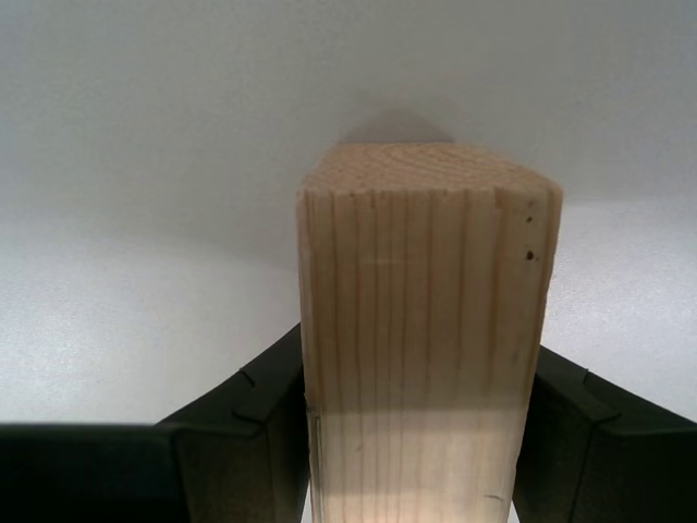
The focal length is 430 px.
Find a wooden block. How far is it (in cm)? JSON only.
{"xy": [427, 240], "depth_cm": 5.6}
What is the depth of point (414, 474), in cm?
7.2
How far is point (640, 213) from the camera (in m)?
0.117
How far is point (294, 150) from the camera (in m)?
0.108
